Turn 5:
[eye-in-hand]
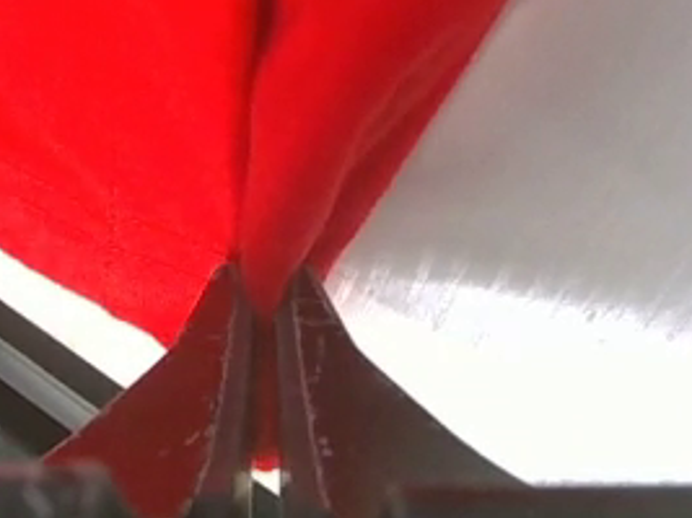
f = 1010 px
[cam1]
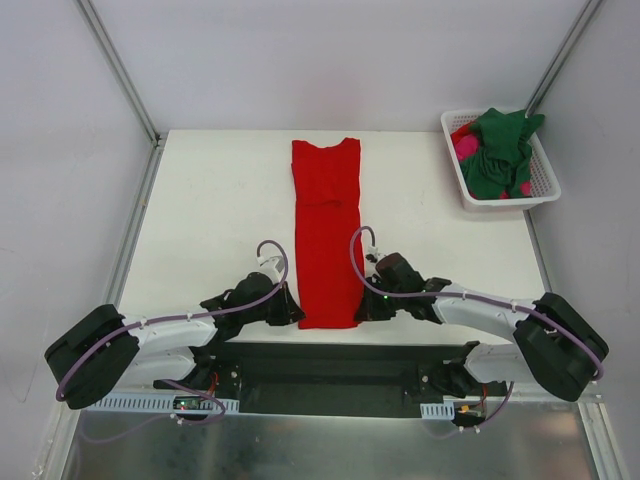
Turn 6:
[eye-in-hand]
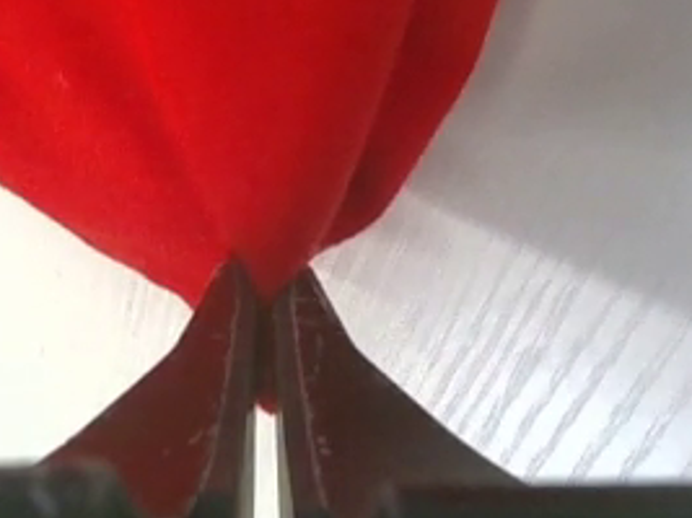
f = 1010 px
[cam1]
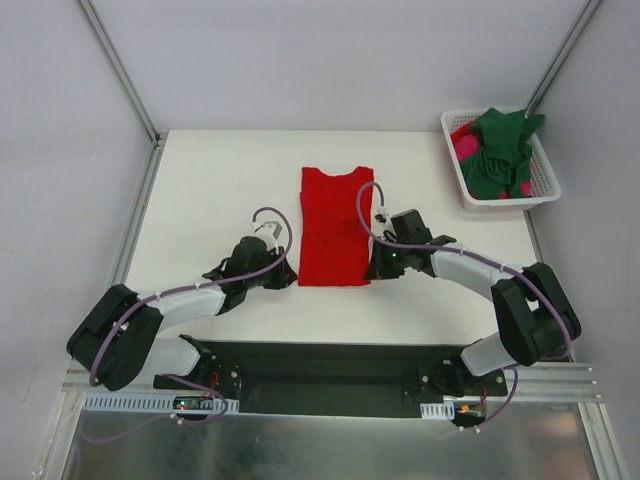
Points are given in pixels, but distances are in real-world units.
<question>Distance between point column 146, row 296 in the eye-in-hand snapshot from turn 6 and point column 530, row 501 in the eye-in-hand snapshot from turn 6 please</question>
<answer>~7.3 inches</answer>
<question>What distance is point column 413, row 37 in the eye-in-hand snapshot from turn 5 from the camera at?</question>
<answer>About 4.8 inches.</answer>
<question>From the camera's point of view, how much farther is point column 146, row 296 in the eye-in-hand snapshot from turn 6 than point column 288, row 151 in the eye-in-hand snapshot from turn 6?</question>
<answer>Roughly 2.4 inches.</answer>
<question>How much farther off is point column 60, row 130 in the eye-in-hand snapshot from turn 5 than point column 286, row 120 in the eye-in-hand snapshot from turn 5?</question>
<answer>1.0 inches more distance.</answer>
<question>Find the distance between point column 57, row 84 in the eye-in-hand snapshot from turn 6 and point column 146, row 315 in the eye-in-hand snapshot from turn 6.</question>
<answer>About 2.4 inches apart.</answer>
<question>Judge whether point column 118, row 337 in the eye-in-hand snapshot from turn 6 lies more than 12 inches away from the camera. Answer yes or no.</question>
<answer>no</answer>
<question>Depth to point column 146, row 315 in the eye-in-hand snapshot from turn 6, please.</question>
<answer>8.5 inches, roughly.</answer>
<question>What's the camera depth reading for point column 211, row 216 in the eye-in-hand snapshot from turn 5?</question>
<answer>Close to 5.9 inches.</answer>
